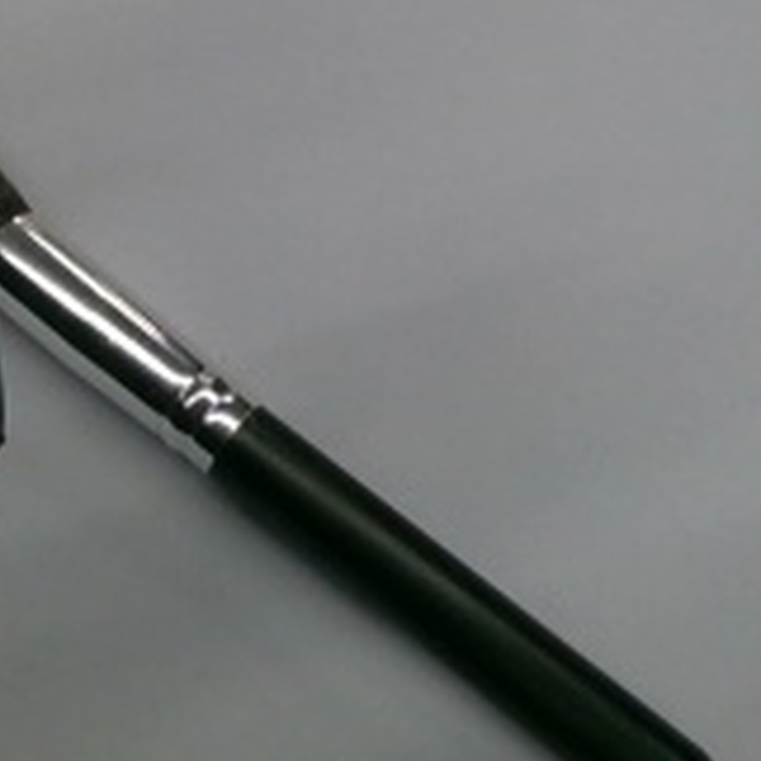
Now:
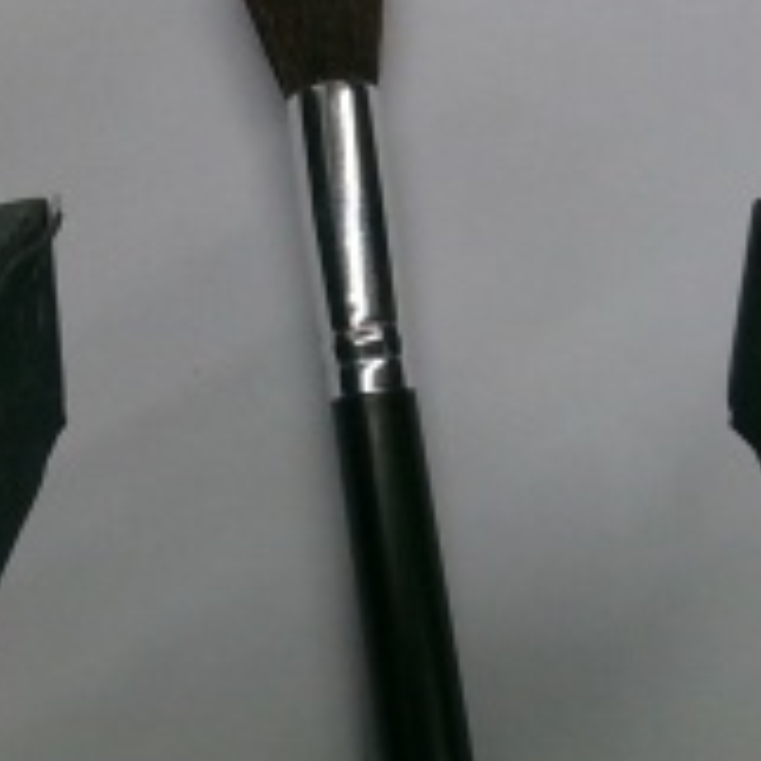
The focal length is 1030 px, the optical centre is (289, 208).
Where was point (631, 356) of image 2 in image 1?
[635, 420]
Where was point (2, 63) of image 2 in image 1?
[93, 71]
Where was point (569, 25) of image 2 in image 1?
[602, 137]
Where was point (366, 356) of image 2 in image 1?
moved
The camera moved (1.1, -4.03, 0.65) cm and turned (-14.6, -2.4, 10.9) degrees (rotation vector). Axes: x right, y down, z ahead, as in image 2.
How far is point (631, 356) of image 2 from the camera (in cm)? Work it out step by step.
Same point in image 1: (635, 420)
Lens distortion: small
Corrected for the turn = (635, 420) rotated by (14.6, 2.4, -10.9) degrees = (689, 84)
Shift in y = 84 - 356 = -272 px
Pixels from centre = 84 - 208 = -124 px
Depth = (focal length * move down - pixels from centre * move ahead) / shift = (1030 * (-4.03) - (-124) * 0.65) / (-272) = (-4150.9 - (-80.6)) / (-272) = -4070.3 / (-272) = 15.0 cm
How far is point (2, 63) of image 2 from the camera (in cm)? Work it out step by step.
Same point in image 1: (93, 71)
Lens distortion: small
Corrected for the turn = (93, 71) rotated by (14.6, 2.4, -10.9) degrees = (77, -169)
Shift in y = -169 - 63 = -232 px
Pixels from centre = -169 - 208 = -377 px
Depth = (focal length * move down - pixels from centre * move ahead) / shift = (1030 * (-4.03) - (-377) * 0.65) / (-232) = (-4150.9 - (-245.05)) / (-232) = -3905.85 / (-232) = 16.8 cm
